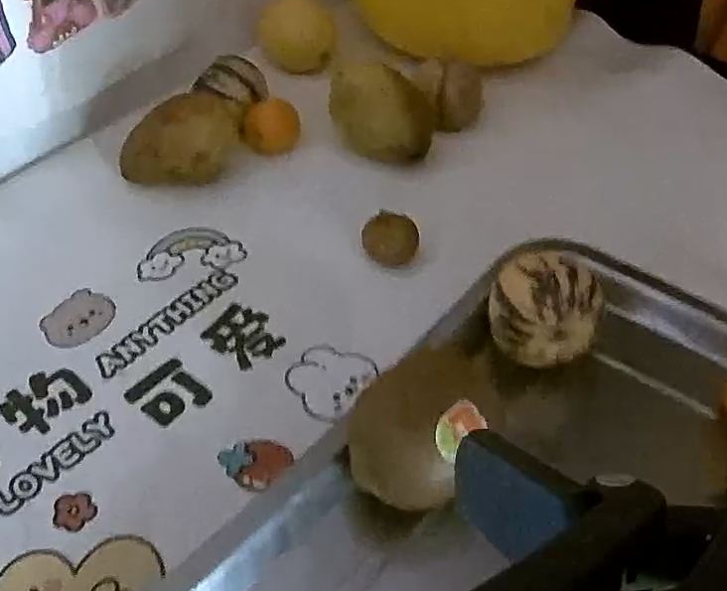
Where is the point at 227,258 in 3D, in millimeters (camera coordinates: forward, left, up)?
(400, 73, 20)

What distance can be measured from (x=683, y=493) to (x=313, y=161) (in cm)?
29.4

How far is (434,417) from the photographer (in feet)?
0.89

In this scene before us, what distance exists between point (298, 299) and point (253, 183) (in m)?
0.10

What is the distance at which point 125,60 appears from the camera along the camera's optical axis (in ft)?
1.53

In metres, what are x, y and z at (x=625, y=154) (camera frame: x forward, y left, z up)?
(0.474, -0.179, 0.091)

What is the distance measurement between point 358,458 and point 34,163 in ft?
1.04

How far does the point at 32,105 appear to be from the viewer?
41.7 centimetres

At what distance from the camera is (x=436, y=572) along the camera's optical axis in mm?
278

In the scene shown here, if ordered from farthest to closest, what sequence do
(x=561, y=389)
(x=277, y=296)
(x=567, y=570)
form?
(x=277, y=296) → (x=561, y=389) → (x=567, y=570)

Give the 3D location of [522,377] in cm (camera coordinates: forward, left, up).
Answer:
(34.5, -7.6, -3.9)

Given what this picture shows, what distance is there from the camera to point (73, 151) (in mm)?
464

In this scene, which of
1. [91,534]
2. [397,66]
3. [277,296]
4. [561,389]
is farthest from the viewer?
[397,66]

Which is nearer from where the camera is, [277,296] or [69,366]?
[69,366]

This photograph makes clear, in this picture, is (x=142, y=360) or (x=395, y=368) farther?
(x=142, y=360)

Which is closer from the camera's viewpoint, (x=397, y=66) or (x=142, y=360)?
(x=142, y=360)

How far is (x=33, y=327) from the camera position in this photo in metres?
0.36

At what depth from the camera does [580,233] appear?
418 mm

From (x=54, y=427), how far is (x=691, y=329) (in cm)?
31.4

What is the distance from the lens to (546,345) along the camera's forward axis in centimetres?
32.9

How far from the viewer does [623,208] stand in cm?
43.4

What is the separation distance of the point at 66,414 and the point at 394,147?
242 mm

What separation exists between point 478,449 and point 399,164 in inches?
13.83
